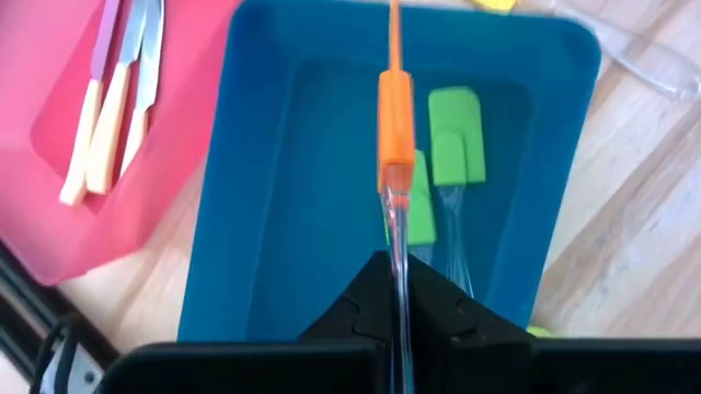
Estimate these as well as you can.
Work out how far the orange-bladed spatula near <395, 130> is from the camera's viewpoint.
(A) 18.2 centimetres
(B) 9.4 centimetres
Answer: B
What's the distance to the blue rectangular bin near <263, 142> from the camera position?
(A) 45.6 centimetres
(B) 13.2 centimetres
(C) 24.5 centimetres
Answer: C
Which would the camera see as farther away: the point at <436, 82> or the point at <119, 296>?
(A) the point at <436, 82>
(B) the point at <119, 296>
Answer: B
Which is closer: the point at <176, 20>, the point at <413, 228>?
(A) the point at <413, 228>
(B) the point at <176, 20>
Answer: A
